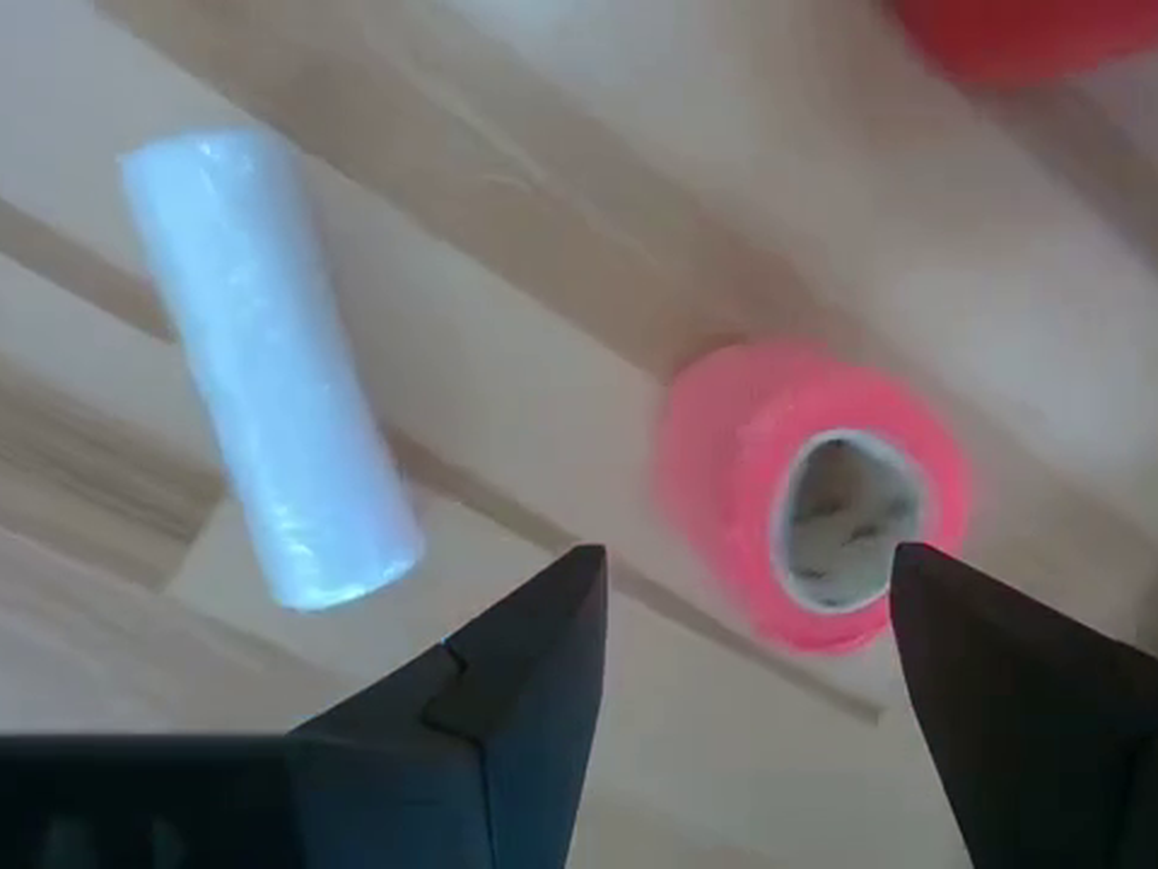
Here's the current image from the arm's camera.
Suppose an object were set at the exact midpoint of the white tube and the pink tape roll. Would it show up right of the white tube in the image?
yes
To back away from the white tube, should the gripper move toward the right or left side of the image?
right
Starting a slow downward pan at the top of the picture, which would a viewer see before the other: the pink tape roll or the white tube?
the white tube
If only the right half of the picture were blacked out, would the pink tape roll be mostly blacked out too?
yes
